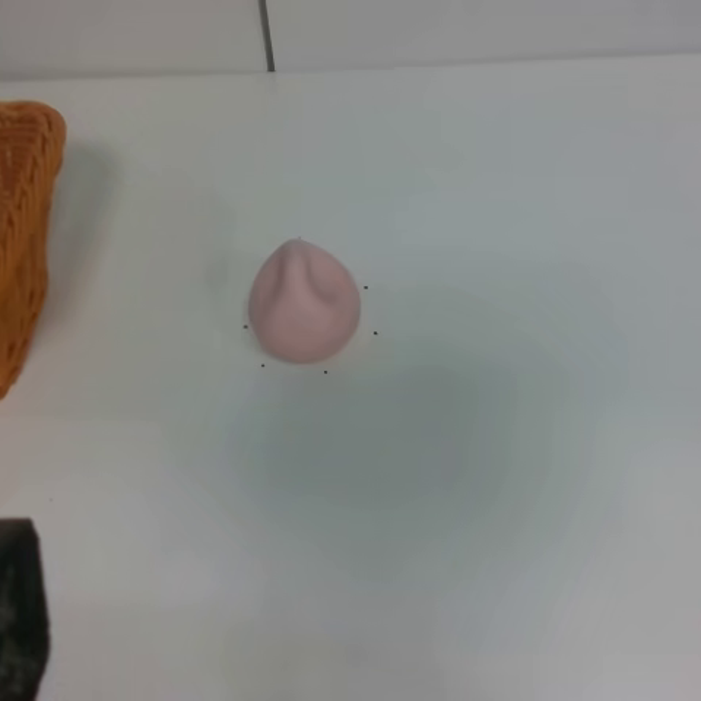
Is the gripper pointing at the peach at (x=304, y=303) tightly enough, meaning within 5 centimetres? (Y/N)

N

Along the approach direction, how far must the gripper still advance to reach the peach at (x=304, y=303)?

roughly 357 millimetres

